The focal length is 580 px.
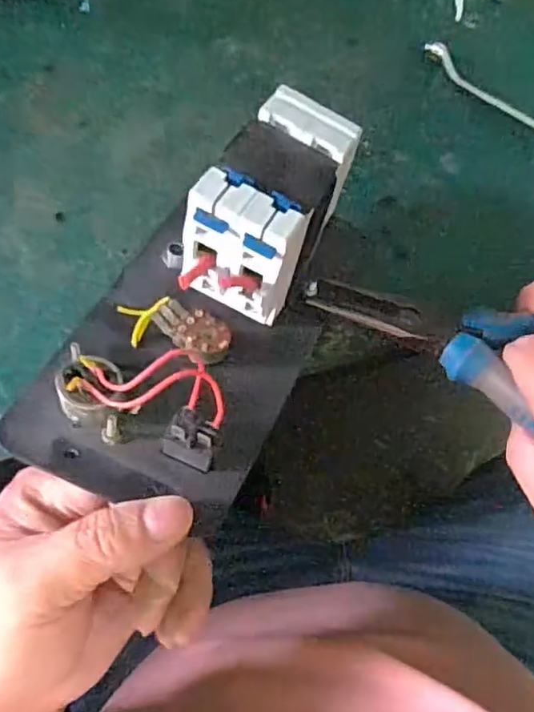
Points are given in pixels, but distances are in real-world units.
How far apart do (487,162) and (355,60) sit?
0.09 meters

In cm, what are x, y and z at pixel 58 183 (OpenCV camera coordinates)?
(-9.3, -7.5, 30.2)

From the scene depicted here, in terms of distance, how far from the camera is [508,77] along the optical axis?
12.42 inches

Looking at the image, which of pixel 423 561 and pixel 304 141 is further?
pixel 423 561

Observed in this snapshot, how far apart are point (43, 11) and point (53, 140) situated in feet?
0.21

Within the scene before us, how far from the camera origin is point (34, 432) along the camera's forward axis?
21.0 centimetres

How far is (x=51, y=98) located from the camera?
31.7cm

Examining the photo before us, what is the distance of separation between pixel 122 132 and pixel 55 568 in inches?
8.06

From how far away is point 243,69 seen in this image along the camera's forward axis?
315 millimetres

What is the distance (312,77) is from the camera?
31.5cm

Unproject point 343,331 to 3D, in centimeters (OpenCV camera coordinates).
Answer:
(4.0, -0.8, 28.1)

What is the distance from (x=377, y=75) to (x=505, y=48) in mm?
72

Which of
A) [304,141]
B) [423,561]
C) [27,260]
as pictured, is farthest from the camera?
[423,561]

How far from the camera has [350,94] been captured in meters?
0.31

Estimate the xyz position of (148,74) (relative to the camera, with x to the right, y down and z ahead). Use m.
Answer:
(-0.053, -0.130, 0.316)

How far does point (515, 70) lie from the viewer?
1.037 feet

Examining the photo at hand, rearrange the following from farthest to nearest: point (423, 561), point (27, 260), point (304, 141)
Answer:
point (423, 561), point (27, 260), point (304, 141)

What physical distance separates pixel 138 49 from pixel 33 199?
0.09m

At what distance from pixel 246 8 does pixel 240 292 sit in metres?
0.18

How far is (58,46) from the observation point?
1.062ft

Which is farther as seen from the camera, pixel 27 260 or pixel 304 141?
pixel 27 260

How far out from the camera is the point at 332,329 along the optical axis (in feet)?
0.92
